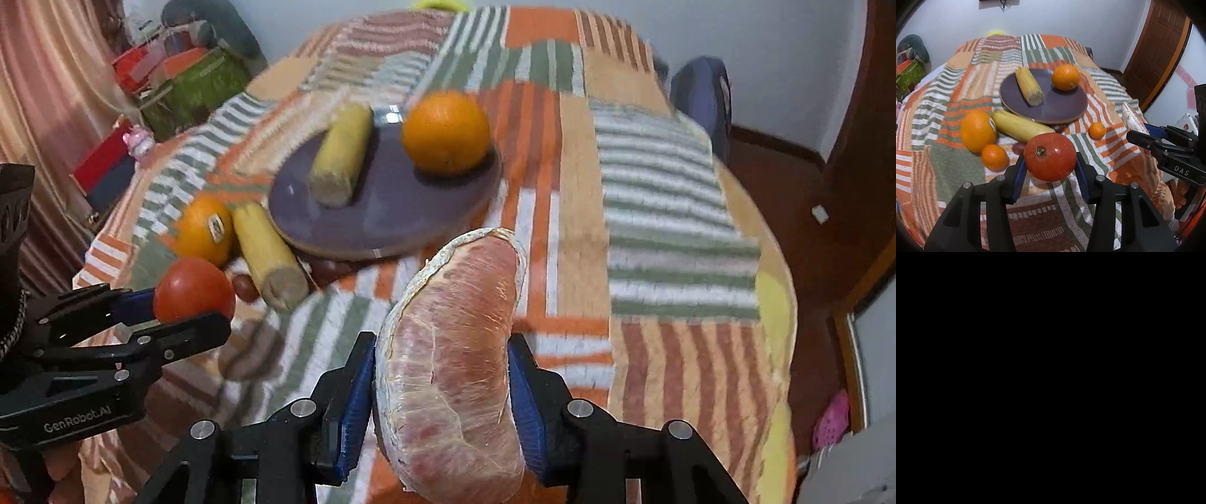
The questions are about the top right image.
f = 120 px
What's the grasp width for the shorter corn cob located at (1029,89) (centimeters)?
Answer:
That'd be about 3.6 centimeters.
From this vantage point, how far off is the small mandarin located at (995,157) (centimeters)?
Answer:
Roughly 13.6 centimeters.
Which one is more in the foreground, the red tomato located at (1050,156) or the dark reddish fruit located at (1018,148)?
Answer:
the red tomato
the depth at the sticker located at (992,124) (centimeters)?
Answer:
The camera is 15.5 centimeters from the sticker located at (992,124).
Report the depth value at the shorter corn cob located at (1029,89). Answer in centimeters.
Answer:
Roughly 21.5 centimeters from the viewpoint.
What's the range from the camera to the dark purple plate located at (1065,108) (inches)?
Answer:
9.7 inches, roughly.
